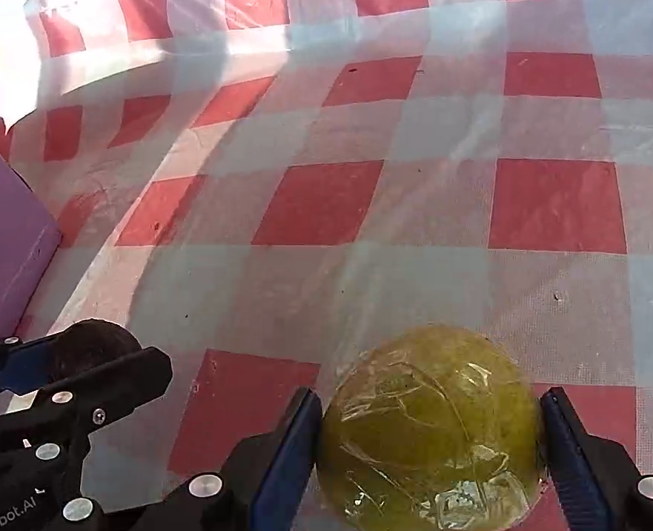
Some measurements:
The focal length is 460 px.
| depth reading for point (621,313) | 13.6 cm. |
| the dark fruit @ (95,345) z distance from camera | 15.6 cm. |
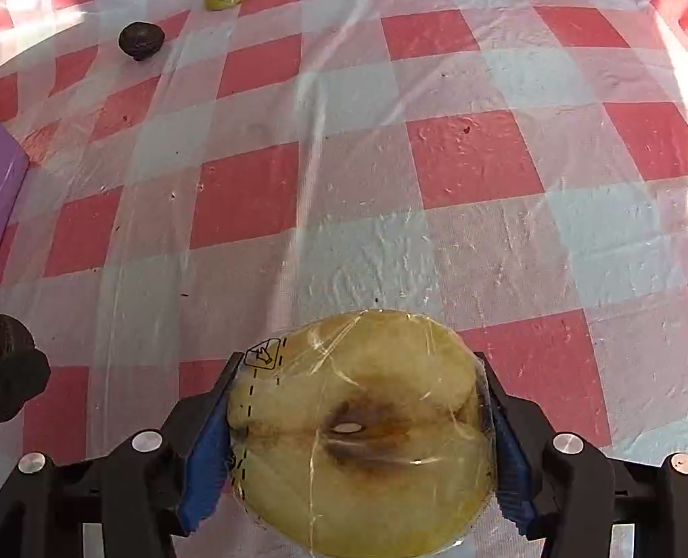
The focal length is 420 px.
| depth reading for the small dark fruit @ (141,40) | 27.4 cm. |
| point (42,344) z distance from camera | 19.0 cm. |
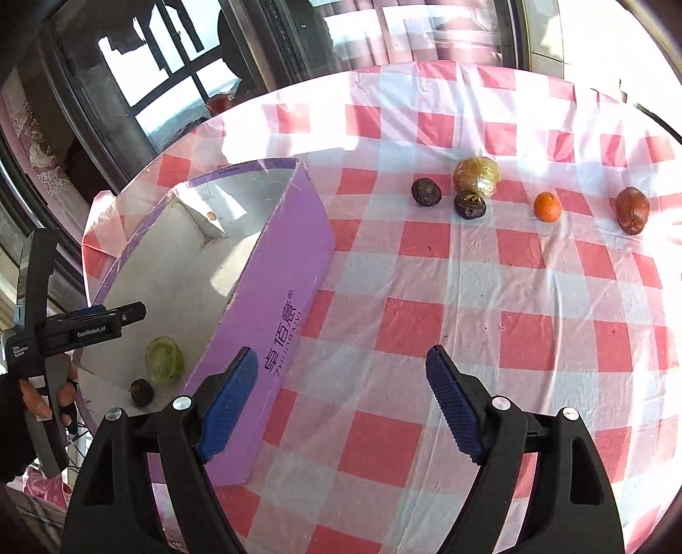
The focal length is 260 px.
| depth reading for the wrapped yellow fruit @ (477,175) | 27.8 cm. |
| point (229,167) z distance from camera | 28.0 cm. |
